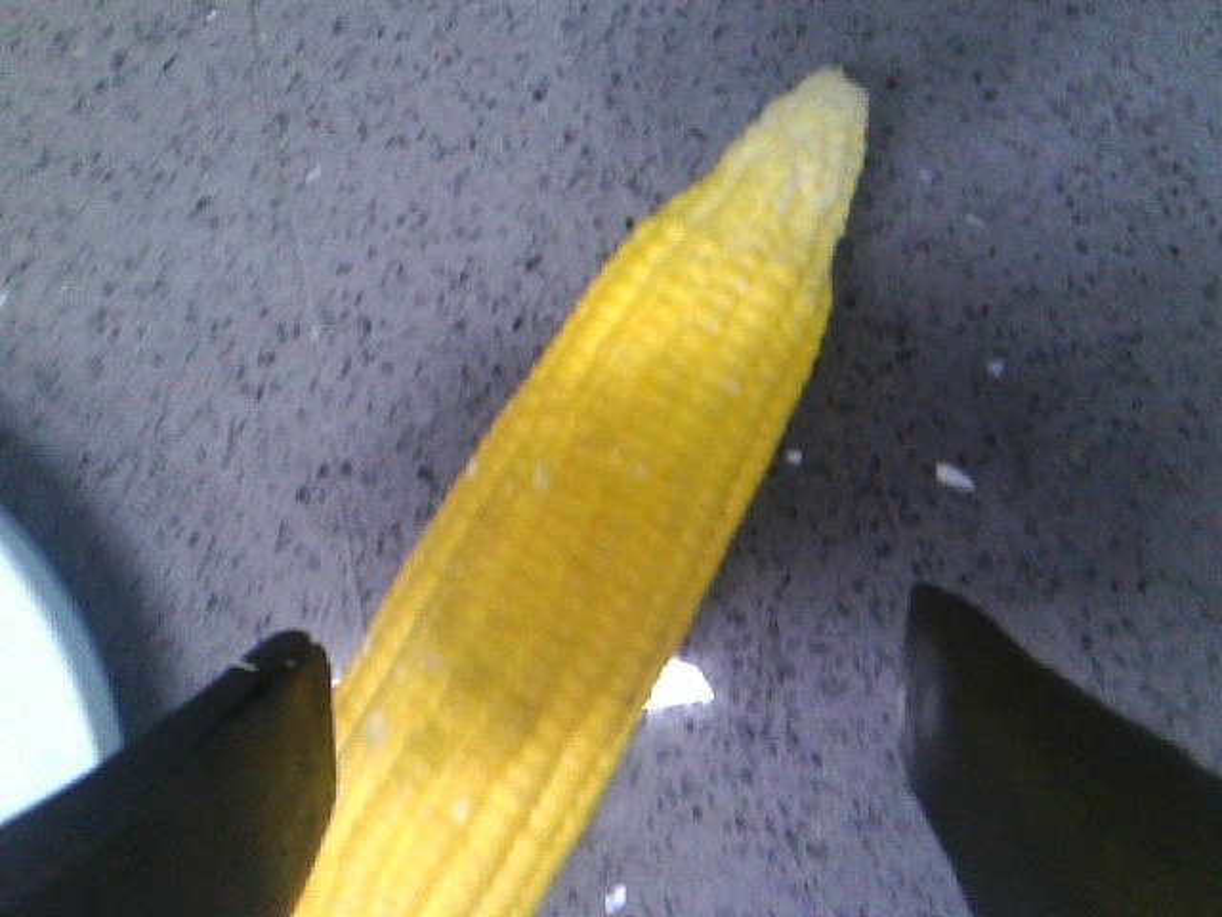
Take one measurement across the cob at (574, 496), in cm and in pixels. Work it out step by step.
Physical size ~ 4.6 cm
Endpoints: (480, 448), (716, 570)
Size in pixels = sqrt((716 - 480)**2 + (570 - 448)**2) = 266 px
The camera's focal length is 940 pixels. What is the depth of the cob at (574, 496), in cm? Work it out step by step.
Distance = focal length * physical size / size in pixels = 940 * 4.6 / 266 = 16.3 cm
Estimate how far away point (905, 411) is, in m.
0.186
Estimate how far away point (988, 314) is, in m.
0.183
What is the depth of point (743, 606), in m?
0.190
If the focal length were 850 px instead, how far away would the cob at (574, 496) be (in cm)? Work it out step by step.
Distance = focal length * physical size / size in pixels = 850 * 4.6 / 266 = 14.7 cm
